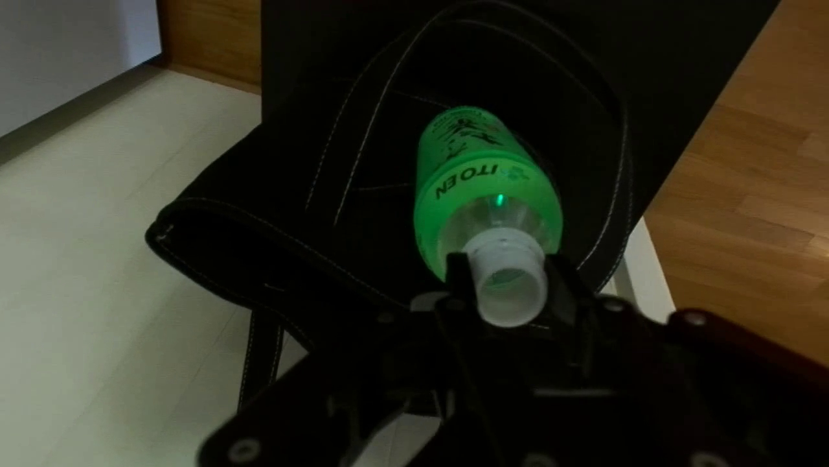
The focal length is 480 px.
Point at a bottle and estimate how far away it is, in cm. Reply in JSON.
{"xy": [488, 208], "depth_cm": 18.6}
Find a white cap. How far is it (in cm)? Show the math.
Location: (505, 251)
Edge pixels: (497, 227), (522, 324)
Size in the image = √((522 − 497)² + (324 − 227)²) = 100 px
Real size ≈ 3.6 cm
Depth = focal length × real size ÷ size in the image = 480 × 3.6 ÷ 100 = 17.3 cm
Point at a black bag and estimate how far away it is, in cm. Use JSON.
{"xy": [286, 231], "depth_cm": 37.3}
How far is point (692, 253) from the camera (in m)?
1.191
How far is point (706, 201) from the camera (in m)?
1.101
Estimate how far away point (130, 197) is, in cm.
78.9
